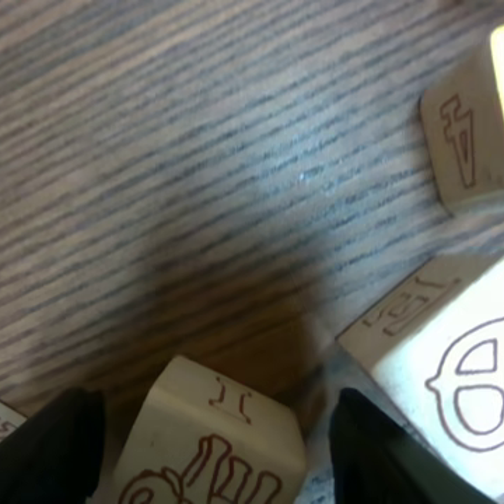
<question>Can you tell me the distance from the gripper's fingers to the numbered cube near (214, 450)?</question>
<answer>I'd put it at 1.8 centimetres.</answer>
